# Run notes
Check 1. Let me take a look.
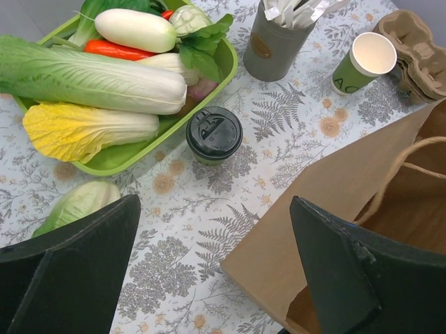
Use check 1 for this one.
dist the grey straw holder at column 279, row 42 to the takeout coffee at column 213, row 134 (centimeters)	21
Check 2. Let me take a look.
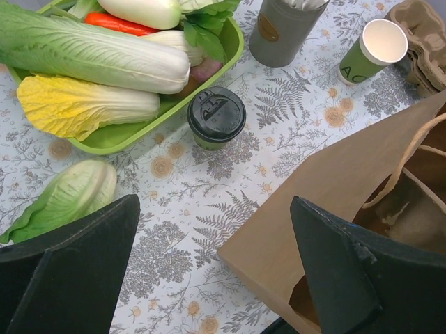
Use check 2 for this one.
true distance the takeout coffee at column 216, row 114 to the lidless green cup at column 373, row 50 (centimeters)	32
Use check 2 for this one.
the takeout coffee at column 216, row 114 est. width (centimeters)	9
